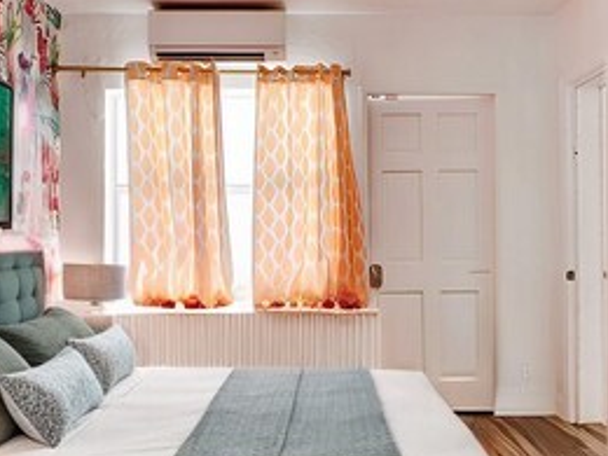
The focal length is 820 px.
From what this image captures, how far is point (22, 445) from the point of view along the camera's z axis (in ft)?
9.37

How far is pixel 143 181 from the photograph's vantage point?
16.6ft

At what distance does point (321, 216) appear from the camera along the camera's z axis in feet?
16.5

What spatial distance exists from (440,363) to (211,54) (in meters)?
2.47

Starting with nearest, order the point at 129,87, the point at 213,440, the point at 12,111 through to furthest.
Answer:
the point at 213,440
the point at 12,111
the point at 129,87

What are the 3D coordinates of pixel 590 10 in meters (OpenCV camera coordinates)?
(1.62, -1.23, 4.50)

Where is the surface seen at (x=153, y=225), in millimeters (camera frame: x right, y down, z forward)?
(-916, -17, 5055)

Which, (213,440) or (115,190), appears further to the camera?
(115,190)

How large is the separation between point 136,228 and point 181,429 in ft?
7.29

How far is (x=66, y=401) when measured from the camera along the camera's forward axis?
302 centimetres

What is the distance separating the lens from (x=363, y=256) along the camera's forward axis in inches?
199

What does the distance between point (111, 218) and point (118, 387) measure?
175cm

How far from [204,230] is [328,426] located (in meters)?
2.26

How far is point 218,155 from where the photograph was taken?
507 cm

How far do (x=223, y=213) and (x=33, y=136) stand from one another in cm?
117

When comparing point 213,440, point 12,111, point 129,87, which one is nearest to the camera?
point 213,440

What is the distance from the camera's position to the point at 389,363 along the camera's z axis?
17.5 feet

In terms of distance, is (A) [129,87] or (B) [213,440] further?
(A) [129,87]

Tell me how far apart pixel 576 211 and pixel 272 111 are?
198cm

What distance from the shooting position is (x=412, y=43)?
524 cm

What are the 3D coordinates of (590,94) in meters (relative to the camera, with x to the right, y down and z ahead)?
(1.75, -0.82, 4.89)

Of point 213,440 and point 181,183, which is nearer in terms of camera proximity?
point 213,440

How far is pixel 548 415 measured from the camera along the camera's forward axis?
17.2 ft
